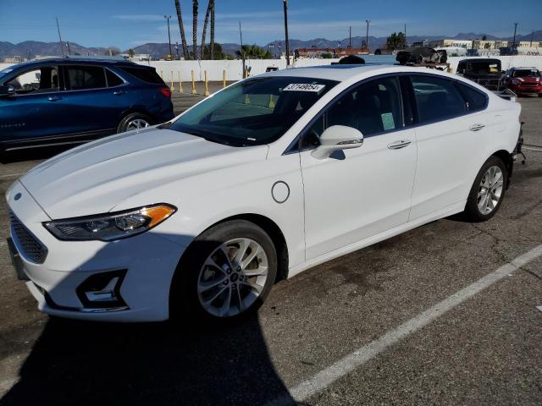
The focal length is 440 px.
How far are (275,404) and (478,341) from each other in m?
1.33

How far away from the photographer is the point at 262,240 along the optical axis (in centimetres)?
279

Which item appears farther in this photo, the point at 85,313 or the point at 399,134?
the point at 399,134

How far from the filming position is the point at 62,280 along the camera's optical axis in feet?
7.70

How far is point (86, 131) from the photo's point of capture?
7605mm

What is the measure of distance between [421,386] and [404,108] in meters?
2.20

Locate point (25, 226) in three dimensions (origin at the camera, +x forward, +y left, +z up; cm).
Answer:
(247, 136, -13)

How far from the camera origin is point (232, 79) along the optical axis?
41594 millimetres

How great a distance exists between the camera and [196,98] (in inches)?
827

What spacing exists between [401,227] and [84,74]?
6.34 m

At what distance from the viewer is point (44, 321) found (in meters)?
2.94

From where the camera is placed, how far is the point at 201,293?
8.70ft

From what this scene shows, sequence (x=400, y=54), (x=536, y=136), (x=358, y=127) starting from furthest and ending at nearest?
1. (x=400, y=54)
2. (x=536, y=136)
3. (x=358, y=127)

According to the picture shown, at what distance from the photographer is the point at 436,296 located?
3221 millimetres

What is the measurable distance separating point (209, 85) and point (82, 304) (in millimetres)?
33326

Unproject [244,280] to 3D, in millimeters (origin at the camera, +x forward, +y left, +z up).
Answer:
(2857, 171, -498)

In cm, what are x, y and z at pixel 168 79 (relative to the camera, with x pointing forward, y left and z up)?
(3788, 877, 1057)

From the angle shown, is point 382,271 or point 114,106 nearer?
point 382,271

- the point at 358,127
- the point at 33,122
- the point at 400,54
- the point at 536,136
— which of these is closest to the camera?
the point at 358,127

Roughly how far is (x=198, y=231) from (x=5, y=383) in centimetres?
129

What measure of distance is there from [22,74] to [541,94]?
916 inches

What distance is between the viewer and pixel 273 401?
7.33 feet

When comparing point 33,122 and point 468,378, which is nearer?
point 468,378
